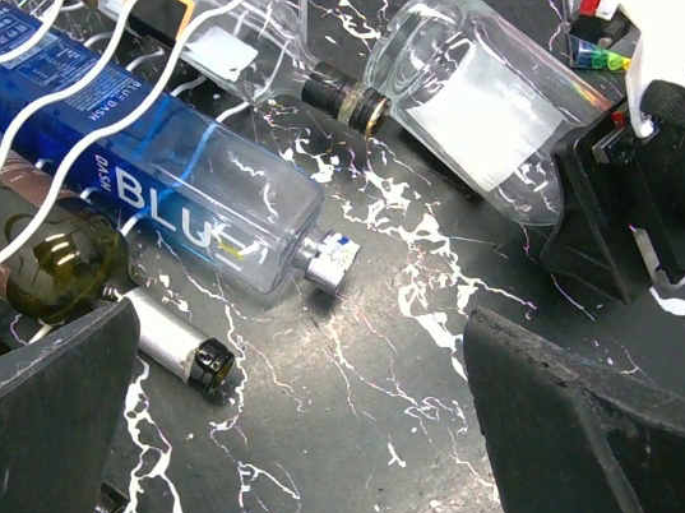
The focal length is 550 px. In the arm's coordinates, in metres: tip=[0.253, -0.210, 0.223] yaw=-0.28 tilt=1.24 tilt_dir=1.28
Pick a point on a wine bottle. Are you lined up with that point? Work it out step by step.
Wine bottle: pixel (65, 272)
Spot straight below the gripper: (291, 396)
Gap right in the image ≈ -0.126 m
Gap up in the image ≈ 0.059 m
Image right, in the arm's axes = (cos(yaw), sin(yaw)) = (cos(-0.28), sin(-0.28)) = (0.961, -0.276)
Image up, in the arm's axes = (-sin(yaw), cos(yaw)) = (0.276, 0.961)
Move = gap right · image right + gap up · image up = -0.126 · (0.961, -0.276) + 0.059 · (0.276, 0.961) = (-0.105, 0.091) m
Goal = tip + move = (0.253, -0.210) + (-0.105, 0.091) = (0.148, -0.119) m
Length of the move = √((-0.105)² + 0.091²) = 0.139 m
Lined up (within 0.02 m)? 0.139 ≥ 0.02, so no
